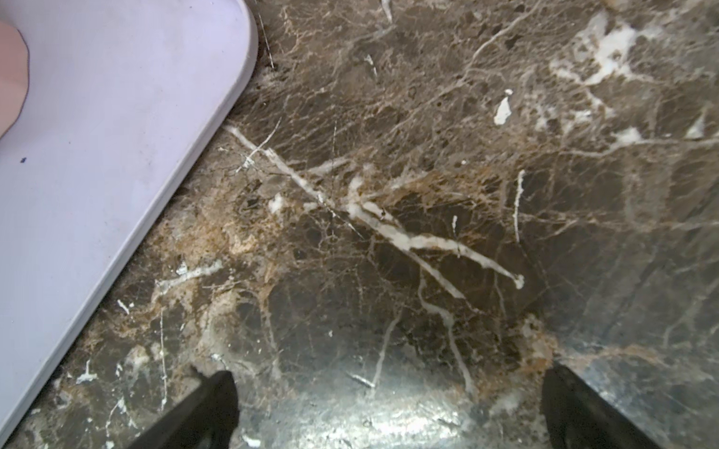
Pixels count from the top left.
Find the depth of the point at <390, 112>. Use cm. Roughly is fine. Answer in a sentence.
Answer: The z-distance from the camera to the point at <390, 112> is 14 cm.
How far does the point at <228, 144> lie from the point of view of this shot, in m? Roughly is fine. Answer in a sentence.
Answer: The point at <228, 144> has a depth from the camera of 0.17 m.
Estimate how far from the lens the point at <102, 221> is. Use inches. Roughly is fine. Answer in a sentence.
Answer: The camera sees the point at <102, 221> at a depth of 8 in.
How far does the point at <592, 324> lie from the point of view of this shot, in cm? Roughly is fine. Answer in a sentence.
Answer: Relative to the camera, the point at <592, 324> sits at a depth of 11 cm.
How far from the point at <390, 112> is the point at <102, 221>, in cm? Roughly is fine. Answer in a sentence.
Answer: Going straight from the point at <102, 221> to the point at <390, 112> covers 17 cm.
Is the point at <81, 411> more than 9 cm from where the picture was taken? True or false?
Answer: True
